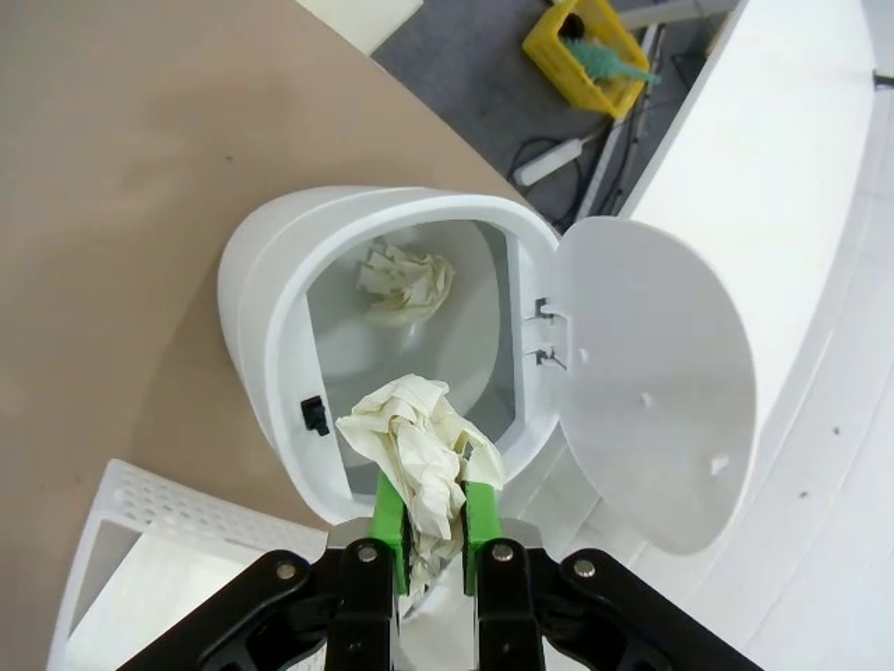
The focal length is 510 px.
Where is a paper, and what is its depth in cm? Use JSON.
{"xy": [411, 283], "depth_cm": 27.7}
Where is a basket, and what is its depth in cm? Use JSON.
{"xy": [612, 97], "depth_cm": 136.1}
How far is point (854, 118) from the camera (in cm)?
73.9
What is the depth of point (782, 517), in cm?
101.0
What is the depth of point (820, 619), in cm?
83.0
